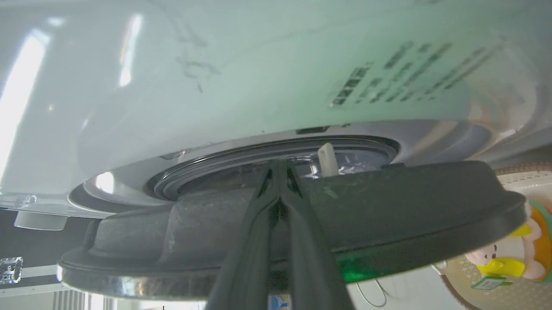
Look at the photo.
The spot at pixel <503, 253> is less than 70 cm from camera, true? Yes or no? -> yes
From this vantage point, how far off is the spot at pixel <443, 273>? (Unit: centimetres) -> Its depth is about 42.1 cm.
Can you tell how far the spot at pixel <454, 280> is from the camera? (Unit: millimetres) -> I'd estimate 407 mm.
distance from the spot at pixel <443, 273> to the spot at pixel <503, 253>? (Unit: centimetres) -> approx 13.0 cm
